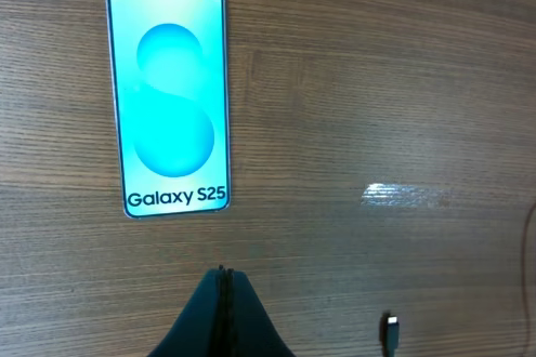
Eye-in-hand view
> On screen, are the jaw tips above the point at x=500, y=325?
Yes
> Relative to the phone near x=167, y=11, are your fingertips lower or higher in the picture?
Lower
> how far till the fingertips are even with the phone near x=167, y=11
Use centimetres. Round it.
Approx. 16 centimetres
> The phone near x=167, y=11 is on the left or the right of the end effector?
Left
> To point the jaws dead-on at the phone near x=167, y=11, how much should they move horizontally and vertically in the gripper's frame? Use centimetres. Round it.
Left: 4 centimetres and up: 6 centimetres
